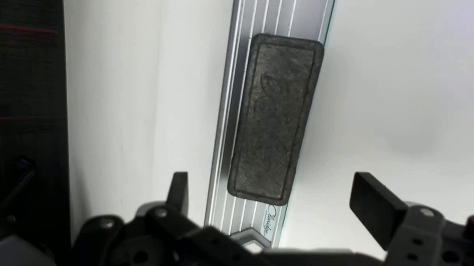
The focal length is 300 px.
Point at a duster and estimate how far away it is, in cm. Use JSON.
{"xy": [276, 115], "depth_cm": 21.0}
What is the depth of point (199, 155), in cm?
38.7
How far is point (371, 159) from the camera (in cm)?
21.0
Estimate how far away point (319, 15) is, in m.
0.217
